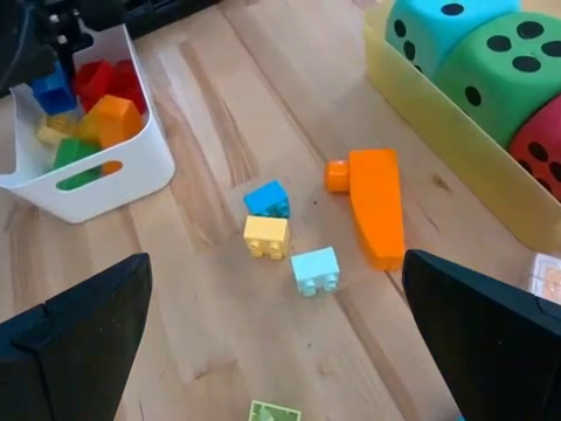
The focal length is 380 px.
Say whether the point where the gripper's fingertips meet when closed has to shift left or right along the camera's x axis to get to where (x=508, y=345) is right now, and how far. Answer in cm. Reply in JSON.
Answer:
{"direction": "right", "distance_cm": 4.2}

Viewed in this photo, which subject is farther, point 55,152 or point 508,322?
point 55,152

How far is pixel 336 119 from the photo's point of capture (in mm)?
379

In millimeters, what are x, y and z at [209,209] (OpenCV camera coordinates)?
(-65, -1, 346)

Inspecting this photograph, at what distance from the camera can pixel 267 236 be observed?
292 millimetres

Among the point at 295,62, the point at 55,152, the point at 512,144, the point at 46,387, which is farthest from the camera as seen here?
the point at 295,62

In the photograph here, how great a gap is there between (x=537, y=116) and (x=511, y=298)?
0.790ft

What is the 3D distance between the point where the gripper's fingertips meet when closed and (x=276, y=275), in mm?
203

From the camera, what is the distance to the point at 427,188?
1.091 feet

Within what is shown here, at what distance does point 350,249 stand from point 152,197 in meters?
0.190

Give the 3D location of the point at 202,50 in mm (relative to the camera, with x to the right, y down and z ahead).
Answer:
(-95, -194, 453)

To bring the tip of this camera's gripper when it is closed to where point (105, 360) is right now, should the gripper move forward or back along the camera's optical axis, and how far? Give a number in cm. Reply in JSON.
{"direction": "back", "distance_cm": 3.4}

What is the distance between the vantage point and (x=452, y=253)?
0.304 m

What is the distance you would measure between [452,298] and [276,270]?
22.5 centimetres

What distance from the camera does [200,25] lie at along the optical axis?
1.573 ft

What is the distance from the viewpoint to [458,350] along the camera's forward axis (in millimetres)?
91

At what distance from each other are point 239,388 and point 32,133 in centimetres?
31.2

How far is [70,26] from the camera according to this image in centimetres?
32.4

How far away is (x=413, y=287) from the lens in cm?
11.0

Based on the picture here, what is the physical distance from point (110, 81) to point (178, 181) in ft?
0.419

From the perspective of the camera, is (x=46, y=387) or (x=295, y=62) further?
(x=295, y=62)

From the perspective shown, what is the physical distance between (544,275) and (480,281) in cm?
22.6

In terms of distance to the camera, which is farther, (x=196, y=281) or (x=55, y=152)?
(x=55, y=152)

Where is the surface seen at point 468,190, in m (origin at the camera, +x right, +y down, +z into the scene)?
(0.155, -0.017, 0.329)

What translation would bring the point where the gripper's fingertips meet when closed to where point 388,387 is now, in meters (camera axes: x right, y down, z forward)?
(0.071, 0.102, 0.154)

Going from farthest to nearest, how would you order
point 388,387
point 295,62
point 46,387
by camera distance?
point 295,62
point 388,387
point 46,387

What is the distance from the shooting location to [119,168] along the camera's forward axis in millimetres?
314
